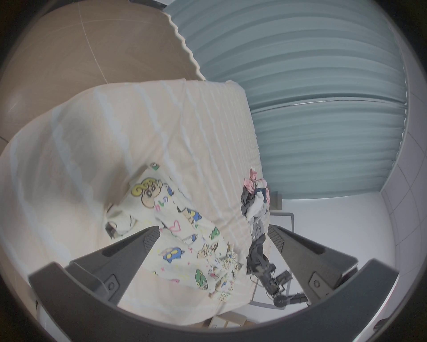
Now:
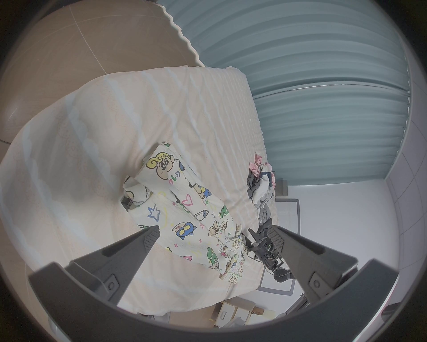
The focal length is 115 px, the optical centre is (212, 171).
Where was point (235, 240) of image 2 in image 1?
[225, 260]
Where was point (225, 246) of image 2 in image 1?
[214, 267]
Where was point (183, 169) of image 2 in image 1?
[171, 194]
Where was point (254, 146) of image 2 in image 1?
[249, 162]
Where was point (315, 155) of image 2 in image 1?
[311, 169]
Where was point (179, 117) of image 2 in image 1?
[172, 135]
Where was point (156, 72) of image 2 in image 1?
[150, 85]
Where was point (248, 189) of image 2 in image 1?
[242, 206]
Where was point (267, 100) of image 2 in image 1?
[265, 115]
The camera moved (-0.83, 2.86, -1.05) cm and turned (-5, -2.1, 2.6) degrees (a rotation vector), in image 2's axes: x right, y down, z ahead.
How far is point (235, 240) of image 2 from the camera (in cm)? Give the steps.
Same point in image 1: (225, 260)
Lens distortion: too large to triangulate
Estimated depth ≈ 35.1 cm
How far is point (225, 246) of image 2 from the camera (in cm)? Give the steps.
Same point in image 1: (214, 267)
Lens distortion: too large to triangulate
Estimated depth ≈ 31.5 cm
